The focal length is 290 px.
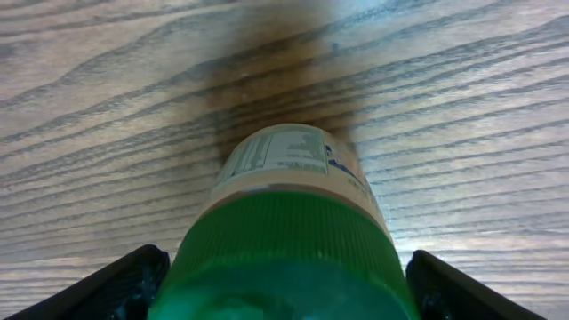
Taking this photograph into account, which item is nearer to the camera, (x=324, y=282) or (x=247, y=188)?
(x=324, y=282)

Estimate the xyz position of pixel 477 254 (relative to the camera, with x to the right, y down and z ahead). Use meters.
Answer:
(0.104, 0.051, 0.155)

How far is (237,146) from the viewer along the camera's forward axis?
0.436ft

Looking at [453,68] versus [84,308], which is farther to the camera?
[453,68]

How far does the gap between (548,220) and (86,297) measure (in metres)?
0.194

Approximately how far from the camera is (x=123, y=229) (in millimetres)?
163

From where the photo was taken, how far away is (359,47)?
0.117 meters

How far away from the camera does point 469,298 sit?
0.216 feet

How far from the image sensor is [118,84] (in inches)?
5.07

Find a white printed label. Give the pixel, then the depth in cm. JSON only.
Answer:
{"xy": [283, 154], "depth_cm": 9.6}

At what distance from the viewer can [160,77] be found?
0.127 metres

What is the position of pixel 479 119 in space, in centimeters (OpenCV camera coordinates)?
(8.5, -1.8, 12.6)

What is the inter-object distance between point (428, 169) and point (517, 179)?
43 millimetres

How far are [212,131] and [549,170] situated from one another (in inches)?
6.23

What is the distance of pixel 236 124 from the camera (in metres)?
0.133

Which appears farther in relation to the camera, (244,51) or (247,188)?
(244,51)

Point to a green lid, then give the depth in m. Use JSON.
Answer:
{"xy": [284, 240], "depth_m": 0.061}

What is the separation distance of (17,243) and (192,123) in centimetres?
14.0

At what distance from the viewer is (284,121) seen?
131mm
